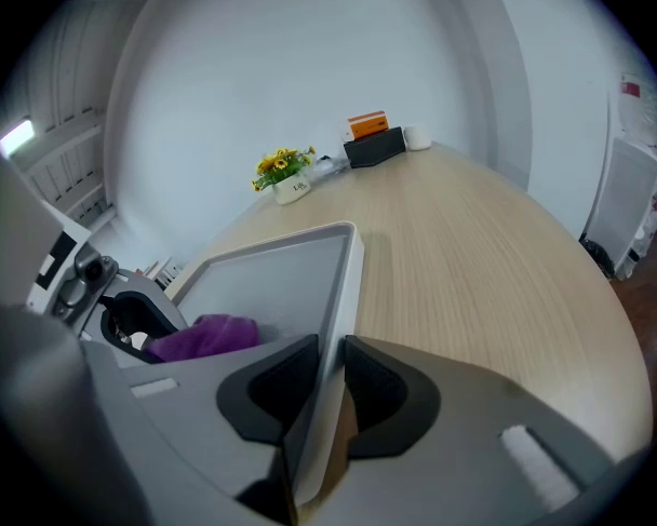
Give me the range from the camera to the point at column 404, row 338. Use inches. Return JSON.

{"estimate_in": 4.3}

What is the depth separation between the point at column 266, row 159 and the point at column 216, row 172, the farther of the two? Use inches. Return JSON.

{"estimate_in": 17.4}

What distance is the point at column 374, row 180 from the camera at? Use inches. Return JSON.

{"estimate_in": 14.7}

From the camera, how far is the point at column 327, row 295? Use inches. Return JSON.

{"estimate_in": 5.9}

please estimate depth for the point at column 361, row 372
Use inches. Return JSON.

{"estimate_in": 3.2}

